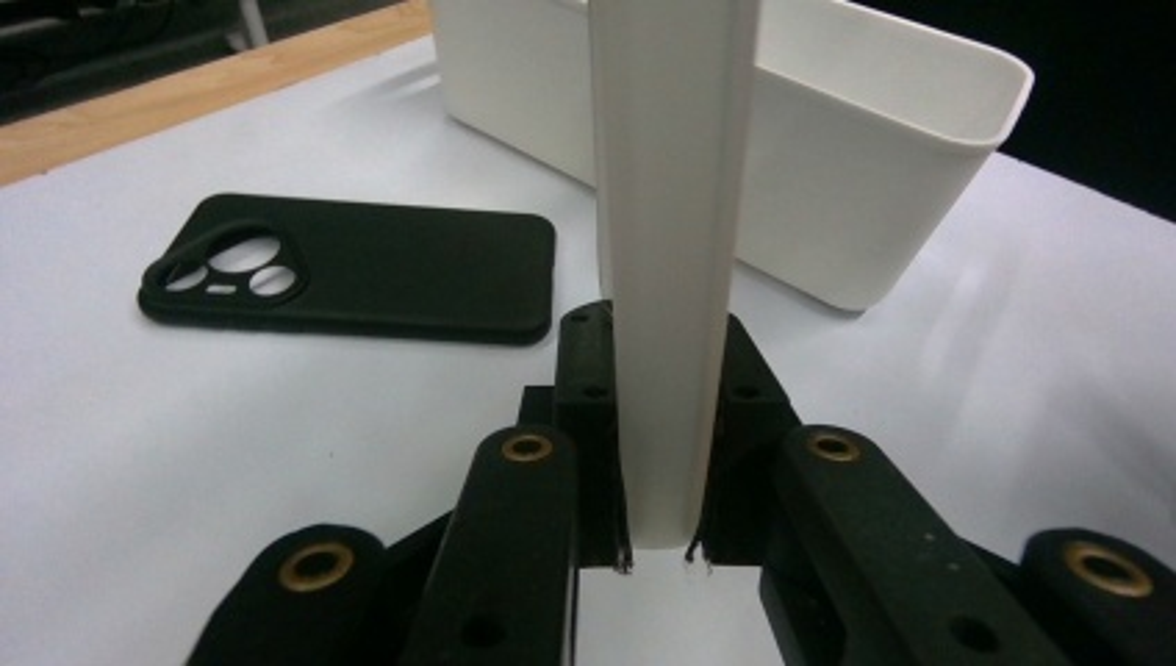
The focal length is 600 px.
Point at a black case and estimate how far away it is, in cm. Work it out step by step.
Location: (350, 270)
Edges: (161, 257), (549, 279)
Span in pixels = √((549 − 161)² + (279 − 257)²) = 389 px
Actual span ≈ 16.0 cm
Depth = focal length × actual span / span in pixels = 600 × 16.0 / 389 = 24.7 cm
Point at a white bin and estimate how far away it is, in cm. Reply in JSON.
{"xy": [891, 181], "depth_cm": 22.5}
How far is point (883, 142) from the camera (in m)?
0.22
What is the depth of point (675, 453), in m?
0.07
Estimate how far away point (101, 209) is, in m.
0.28
